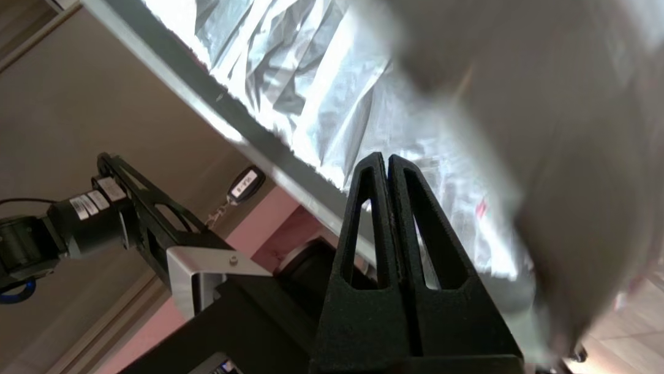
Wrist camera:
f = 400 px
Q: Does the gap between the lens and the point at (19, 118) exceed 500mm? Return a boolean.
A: true
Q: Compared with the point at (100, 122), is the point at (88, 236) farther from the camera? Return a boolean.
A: false
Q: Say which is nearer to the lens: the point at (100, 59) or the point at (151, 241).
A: Should be the point at (151, 241).
